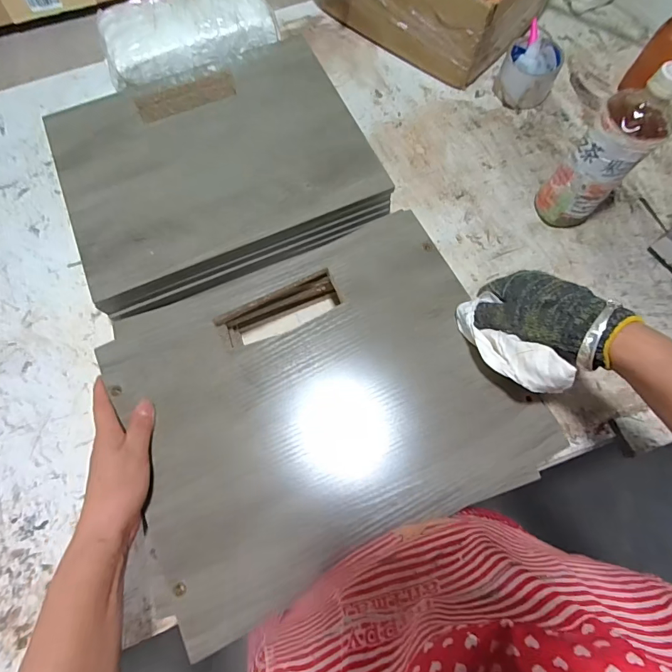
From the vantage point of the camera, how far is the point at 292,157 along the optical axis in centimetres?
49.8

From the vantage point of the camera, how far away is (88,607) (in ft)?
0.934

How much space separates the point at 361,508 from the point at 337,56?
0.702m

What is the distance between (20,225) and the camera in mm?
555

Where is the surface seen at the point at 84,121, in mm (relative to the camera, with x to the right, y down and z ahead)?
(-339, -290, 523)

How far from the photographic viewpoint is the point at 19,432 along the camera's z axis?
0.465m

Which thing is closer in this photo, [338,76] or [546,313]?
[546,313]

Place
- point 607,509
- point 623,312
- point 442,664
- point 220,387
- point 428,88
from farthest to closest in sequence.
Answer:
point 607,509
point 428,88
point 220,387
point 623,312
point 442,664

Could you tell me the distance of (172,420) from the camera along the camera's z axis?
1.250 ft

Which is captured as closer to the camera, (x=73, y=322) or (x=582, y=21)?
(x=73, y=322)

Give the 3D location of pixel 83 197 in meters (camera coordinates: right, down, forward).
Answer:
(-0.311, -0.171, 0.478)

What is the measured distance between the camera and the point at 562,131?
61.5 centimetres

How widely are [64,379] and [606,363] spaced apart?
0.586m

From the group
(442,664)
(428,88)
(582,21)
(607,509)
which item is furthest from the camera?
(607,509)

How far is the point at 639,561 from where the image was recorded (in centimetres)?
119.1

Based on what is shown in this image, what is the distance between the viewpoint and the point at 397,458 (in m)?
0.369

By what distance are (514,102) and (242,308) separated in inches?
21.54

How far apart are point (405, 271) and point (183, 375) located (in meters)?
0.259

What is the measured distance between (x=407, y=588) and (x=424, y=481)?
13.4cm

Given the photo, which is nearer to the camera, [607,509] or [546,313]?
[546,313]

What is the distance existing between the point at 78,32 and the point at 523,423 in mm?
948

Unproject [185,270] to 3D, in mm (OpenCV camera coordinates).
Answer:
(-178, -77, 457)

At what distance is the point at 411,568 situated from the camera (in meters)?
0.244
